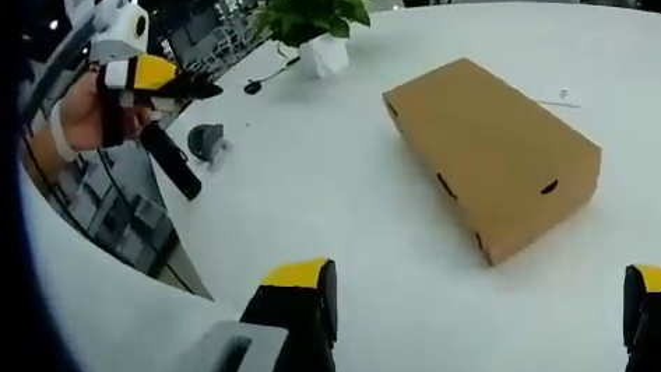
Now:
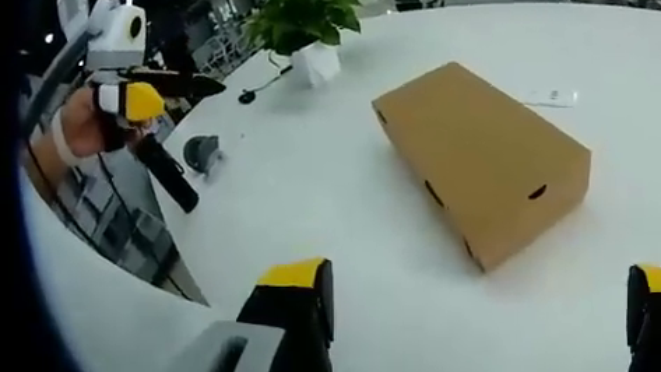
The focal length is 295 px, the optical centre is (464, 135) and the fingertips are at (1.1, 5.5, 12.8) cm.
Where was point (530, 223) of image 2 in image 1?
[540, 217]
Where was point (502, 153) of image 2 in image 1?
[514, 148]
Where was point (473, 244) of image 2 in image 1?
[483, 236]
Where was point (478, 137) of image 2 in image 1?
[491, 132]
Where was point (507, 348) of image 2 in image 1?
[512, 343]
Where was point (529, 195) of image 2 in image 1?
[541, 190]
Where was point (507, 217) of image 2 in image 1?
[520, 210]
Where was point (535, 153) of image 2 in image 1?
[547, 149]
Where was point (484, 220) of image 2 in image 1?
[495, 213]
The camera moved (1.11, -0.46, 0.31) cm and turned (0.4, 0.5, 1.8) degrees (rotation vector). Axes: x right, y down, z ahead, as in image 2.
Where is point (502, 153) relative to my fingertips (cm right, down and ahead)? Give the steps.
Same point in image 1: (514, 148)
Lens distortion: small
Without the rotation = (514, 148) rotated by (-0.4, -0.5, -1.8) degrees = (512, 149)
Shift in x = 512 − 502 = 10 px
Pixels from centre = 512 − 464 = 48 px
Depth = (focal length × move right − pixels from centre × move ahead) ÷ shift = (295 × 1.11 − 48 × 0.31) ÷ 10 = (327.45 − 14.88) ÷ 10 = 312.57 ÷ 10 = 31.3 cm
Right of the camera = (x − centre x) × depth ÷ focal length = (502 − 464) × 31.3 ÷ 295 = 4.0 cm
Down from the camera = (y − centre y) × depth ÷ focal length = (153 − 135) × 31.3 ÷ 295 = 1.9 cm
From the fingertips = (right, down, depth) − fingertips = (4.0, 1.9, 31.3) − (1.1, 5.5, 12.8) = (2.9, -3.6, 18.5) cm
Between the fingers? no
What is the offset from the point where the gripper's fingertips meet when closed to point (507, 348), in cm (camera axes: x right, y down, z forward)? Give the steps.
Same point in image 1: (512, 343)
Lens distortion: too large to triangulate
Depth by eye ≈ 23.1 cm
Right of the camera ≈ 4.2 cm
Down from the camera ≈ 20.9 cm
From the fingertips = (right, down, depth) − fingertips = (4.2, 20.9, 23.1) − (1.1, 5.5, 12.8) = (3.1, 15.4, 10.3) cm
Between the fingers? no
